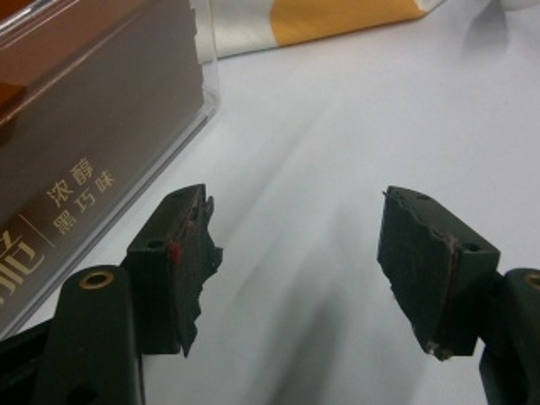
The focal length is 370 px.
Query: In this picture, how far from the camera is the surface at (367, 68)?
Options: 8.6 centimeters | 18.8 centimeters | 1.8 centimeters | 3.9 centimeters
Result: 18.8 centimeters
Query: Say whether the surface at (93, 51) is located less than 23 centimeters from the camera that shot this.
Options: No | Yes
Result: Yes
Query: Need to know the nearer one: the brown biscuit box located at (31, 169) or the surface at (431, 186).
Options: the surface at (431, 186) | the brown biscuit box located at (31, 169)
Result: the brown biscuit box located at (31, 169)
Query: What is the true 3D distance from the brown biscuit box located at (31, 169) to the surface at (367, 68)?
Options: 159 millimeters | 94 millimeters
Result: 159 millimeters
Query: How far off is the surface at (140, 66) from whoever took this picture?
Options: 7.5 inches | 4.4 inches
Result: 4.4 inches
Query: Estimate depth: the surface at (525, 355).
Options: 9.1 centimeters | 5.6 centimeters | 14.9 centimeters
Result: 5.6 centimeters
